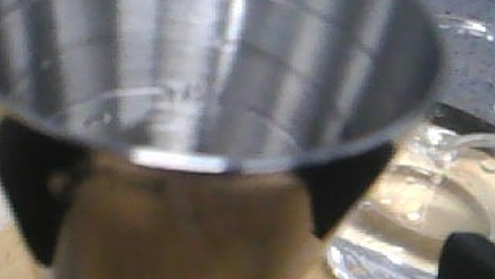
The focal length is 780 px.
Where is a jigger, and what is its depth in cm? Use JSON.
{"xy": [193, 78], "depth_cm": 10.0}
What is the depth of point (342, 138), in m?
0.088
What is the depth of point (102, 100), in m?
0.098
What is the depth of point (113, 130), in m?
0.099
